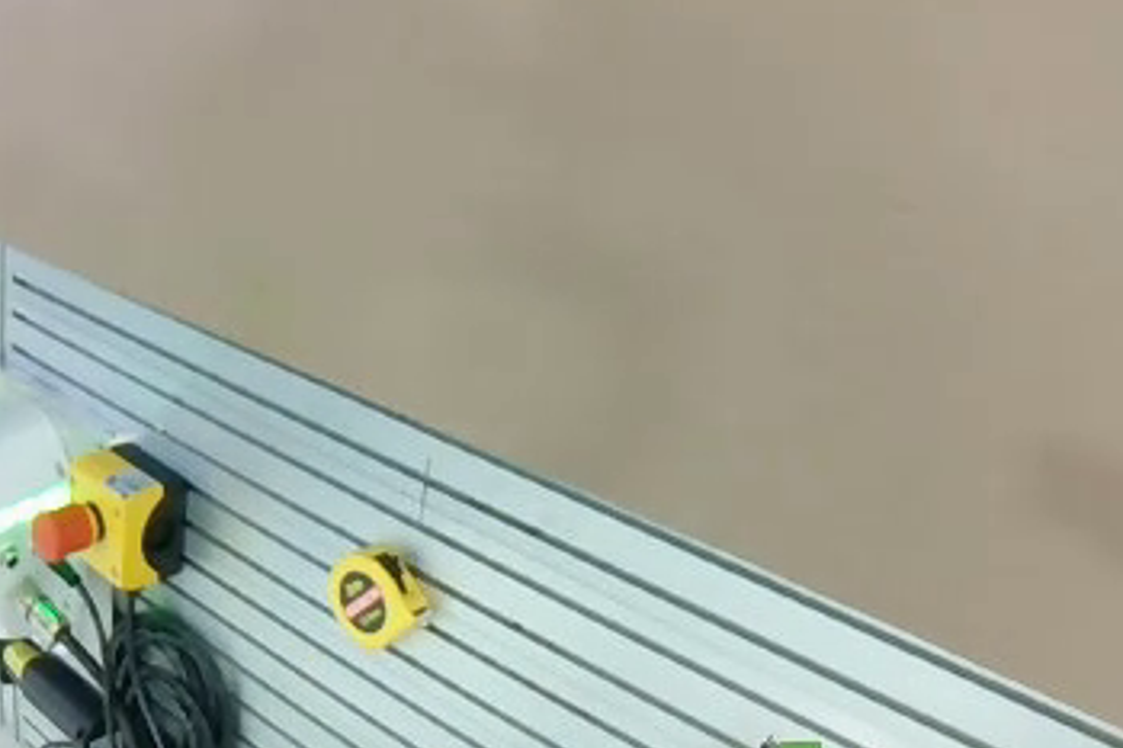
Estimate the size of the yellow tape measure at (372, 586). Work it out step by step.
Actual size ≈ 6.1 cm
Opposite edges: (350, 553), (407, 638)
Apparent size = √((407 − 350)² + (638 − 553)²) = 102 px
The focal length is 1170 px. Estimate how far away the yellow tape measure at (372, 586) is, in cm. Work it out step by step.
Distance = focal length × actual size ÷ apparent size = 1170 × 6.1 ÷ 102 = 70.0 cm
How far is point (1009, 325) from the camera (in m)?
0.30
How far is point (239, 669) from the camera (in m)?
0.84
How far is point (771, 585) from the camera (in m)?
0.53
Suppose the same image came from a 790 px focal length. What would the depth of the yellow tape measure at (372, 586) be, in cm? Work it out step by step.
Distance = focal length × actual size ÷ apparent size = 790 × 6.1 ÷ 102 = 47.2 cm
